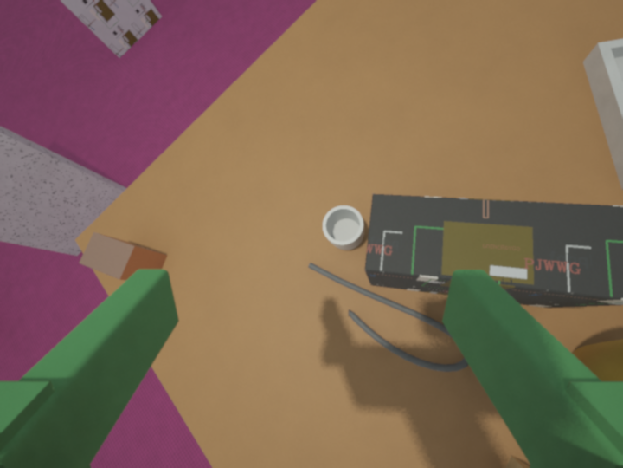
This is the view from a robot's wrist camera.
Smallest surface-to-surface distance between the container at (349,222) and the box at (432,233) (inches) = 0.5
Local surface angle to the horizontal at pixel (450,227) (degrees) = 0
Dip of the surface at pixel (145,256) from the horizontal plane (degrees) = 90
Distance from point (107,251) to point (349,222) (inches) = 10.8
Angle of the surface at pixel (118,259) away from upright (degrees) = 90
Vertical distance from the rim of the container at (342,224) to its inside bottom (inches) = 1.2
